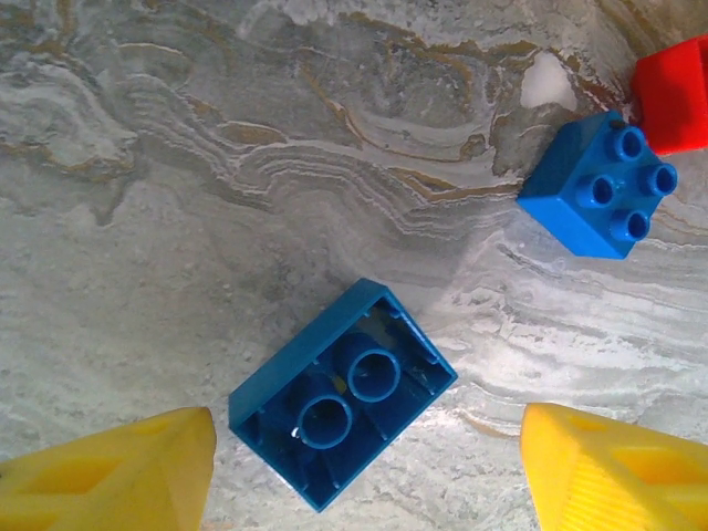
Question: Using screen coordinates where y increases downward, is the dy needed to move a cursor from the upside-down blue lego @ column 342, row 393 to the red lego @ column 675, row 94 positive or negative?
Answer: negative

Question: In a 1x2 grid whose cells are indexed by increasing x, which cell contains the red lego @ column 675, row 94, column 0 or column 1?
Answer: column 1

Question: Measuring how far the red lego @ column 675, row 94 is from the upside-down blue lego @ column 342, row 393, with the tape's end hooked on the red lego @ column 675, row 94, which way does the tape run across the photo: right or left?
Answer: left

